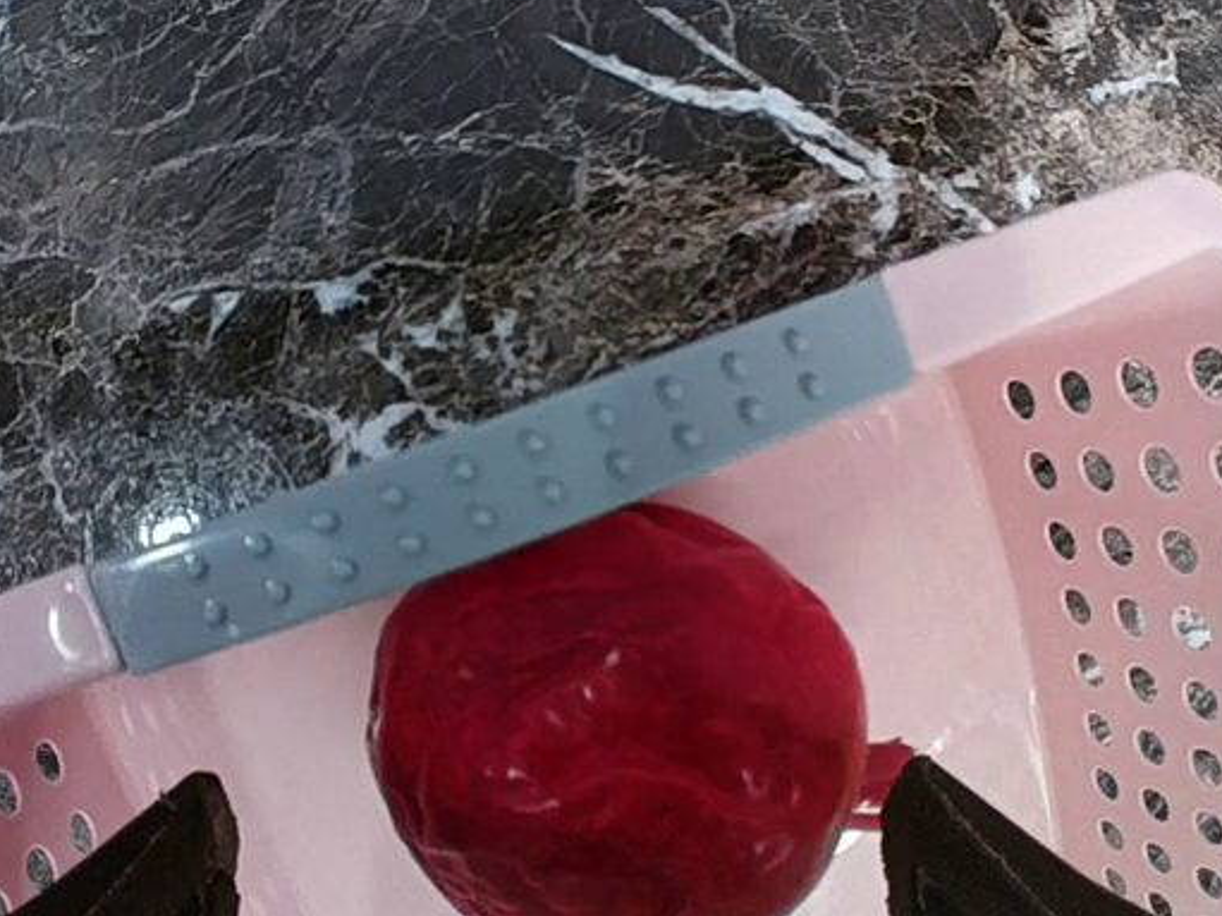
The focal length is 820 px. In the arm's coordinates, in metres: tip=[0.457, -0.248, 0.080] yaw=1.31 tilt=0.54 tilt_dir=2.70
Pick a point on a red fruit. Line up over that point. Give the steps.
Red fruit: at (620, 716)
Going straight down, the gripper lands at: (563, 820)
Offset right in the image ≈ 0.006 m
Offset up in the image ≈ 0.015 m
Image right, in the arm's axes = (cos(yaw), sin(yaw)) = (cos(1.31), sin(1.31)) = (0.258, 0.966)
Image up, in the arm's axes = (-sin(yaw), cos(yaw)) = (-0.966, 0.258)
Move = offset right × image right + offset up × image up = 0.006 × (0.258, 0.966) + 0.015 × (-0.966, 0.258) = (-0.013, 0.010) m
New position = tip + move = (0.457, -0.248) + (-0.013, 0.010) = (0.444, -0.238) m
Length of the move = √((-0.013)² + 0.010²) = 0.016 m
Lined up to begin with (within 0.02 m)? 0.016 < 0.02, so yes
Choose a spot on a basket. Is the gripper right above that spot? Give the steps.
Basket: at (1029, 448)
Going straight down, the gripper lands at: (563, 820)
Offset right in the image ≈ 0.096 m
Offset up in the image ≈ 0.044 m
Image right, in the arm's axes = (cos(yaw), sin(yaw)) = (cos(1.31), sin(1.31)) = (0.258, 0.966)
Image up, in the arm's axes = (-sin(yaw), cos(yaw)) = (-0.966, 0.258)
Move = offset right × image right + offset up × image up = 0.096 × (0.258, 0.966) + 0.044 × (-0.966, 0.258) = (-0.018, 0.104) m
New position = tip + move = (0.457, -0.248) + (-0.018, 0.104) = (0.439, -0.144) m
Length of the move = √((-0.018)² + 0.104²) = 0.106 m
Lined up (within 0.02 m)? 0.106 ≥ 0.02, so no
